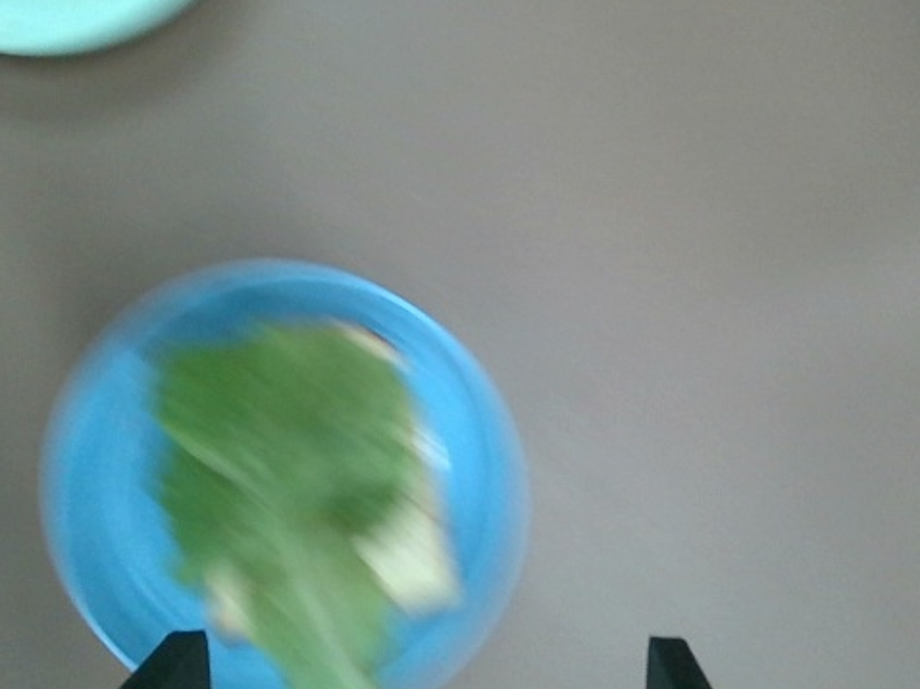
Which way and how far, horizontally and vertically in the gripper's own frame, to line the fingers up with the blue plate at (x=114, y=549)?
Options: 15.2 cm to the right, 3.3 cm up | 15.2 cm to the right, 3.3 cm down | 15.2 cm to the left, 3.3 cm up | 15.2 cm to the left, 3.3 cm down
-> 15.2 cm to the left, 3.3 cm down
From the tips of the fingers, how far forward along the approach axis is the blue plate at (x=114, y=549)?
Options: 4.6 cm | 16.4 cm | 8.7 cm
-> 16.4 cm
